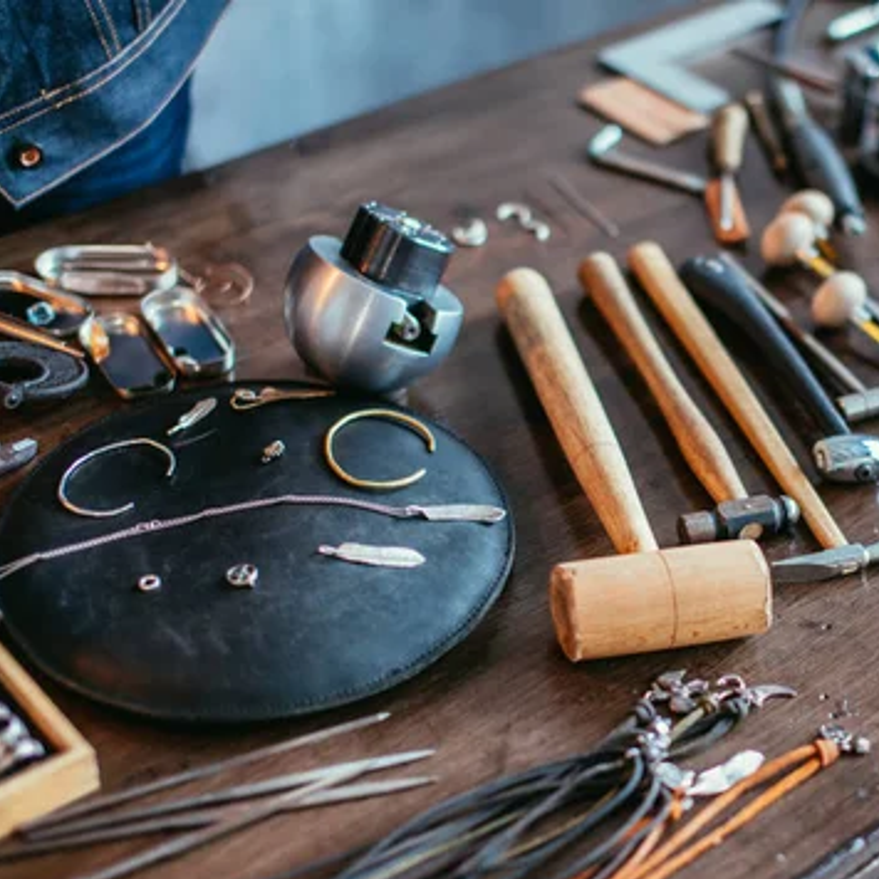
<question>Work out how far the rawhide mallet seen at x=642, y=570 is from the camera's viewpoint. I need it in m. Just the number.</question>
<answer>1.195</answer>
